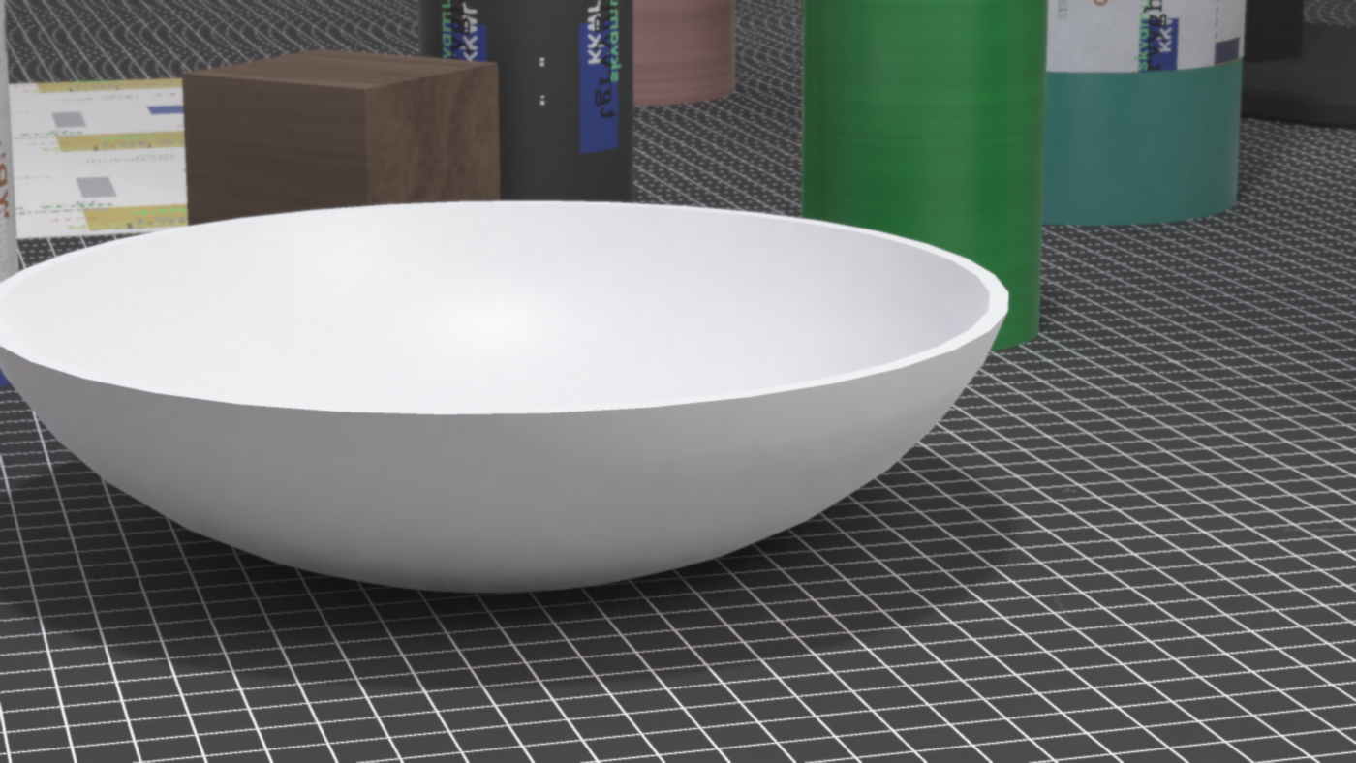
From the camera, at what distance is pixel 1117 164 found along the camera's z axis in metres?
0.758

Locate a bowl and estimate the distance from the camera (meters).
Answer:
(496, 346), 0.551 meters

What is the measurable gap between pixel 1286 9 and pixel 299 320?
0.555m

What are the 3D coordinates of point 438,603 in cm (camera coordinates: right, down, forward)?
(-3.7, 3.4, 45.1)

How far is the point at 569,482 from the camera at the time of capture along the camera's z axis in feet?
1.349

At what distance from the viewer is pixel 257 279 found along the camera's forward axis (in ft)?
1.780

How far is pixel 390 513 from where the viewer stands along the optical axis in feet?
1.365

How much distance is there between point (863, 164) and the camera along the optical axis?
2.005 feet

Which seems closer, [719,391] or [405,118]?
[719,391]

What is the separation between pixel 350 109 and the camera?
641 millimetres

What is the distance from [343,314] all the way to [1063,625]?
169 millimetres

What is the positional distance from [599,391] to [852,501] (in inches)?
2.37

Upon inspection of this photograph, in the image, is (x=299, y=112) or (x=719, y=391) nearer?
(x=719, y=391)

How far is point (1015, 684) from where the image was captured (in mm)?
415

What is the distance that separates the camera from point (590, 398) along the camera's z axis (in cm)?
54.1

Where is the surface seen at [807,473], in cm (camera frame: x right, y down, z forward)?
(1.9, 1.3, 43.1)

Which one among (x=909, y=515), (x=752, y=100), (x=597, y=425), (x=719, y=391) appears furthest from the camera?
(x=752, y=100)

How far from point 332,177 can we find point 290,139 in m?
0.014
